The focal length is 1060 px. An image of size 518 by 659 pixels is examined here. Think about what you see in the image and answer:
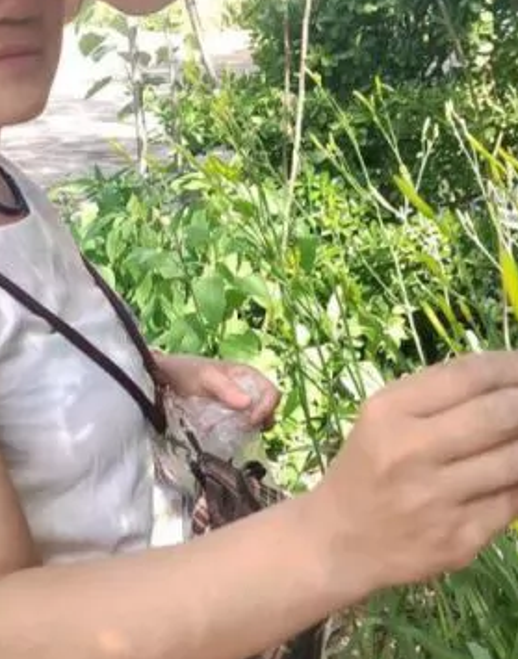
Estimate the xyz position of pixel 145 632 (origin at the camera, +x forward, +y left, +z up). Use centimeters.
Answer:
(58, 6, -17)

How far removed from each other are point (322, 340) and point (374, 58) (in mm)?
2920

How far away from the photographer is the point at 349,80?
4.12 metres

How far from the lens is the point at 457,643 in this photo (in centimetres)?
136

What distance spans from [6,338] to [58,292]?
0.14m

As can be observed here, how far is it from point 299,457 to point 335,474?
182 cm

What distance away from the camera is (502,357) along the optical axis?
51cm

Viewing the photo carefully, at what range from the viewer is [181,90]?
3.84 metres

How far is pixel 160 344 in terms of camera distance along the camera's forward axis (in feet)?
7.66

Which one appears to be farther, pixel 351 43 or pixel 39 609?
pixel 351 43

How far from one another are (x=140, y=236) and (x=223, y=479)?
1763mm

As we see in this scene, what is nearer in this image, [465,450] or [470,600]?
[465,450]

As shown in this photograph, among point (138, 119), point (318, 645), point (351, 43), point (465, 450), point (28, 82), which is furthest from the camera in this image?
point (351, 43)

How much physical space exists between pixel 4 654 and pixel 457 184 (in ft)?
10.0

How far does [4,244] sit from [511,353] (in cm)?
55

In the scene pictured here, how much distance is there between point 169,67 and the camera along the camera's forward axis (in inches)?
128

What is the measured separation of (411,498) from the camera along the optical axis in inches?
20.1

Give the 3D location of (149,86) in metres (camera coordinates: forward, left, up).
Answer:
(3.38, 0.35, 0.78)

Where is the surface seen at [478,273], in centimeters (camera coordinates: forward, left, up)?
(259, -52, 13)

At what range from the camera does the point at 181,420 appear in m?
1.13

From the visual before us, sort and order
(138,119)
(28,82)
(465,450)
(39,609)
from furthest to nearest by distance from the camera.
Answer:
(138,119) > (28,82) > (39,609) > (465,450)

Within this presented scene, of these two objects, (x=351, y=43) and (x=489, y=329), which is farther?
(x=351, y=43)

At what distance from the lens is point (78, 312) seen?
3.25ft
